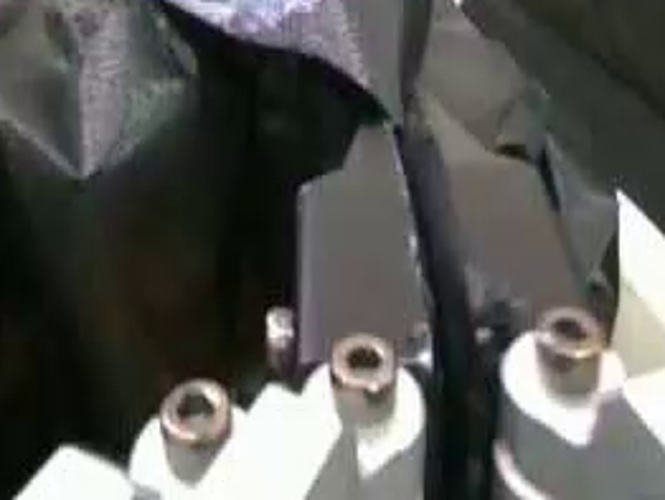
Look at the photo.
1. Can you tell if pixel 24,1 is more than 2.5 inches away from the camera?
Yes
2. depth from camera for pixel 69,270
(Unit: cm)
15.1
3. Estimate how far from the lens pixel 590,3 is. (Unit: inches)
13.5
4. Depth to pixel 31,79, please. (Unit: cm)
14.6
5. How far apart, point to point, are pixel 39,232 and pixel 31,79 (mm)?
21
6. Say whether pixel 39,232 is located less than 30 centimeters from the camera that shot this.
Yes
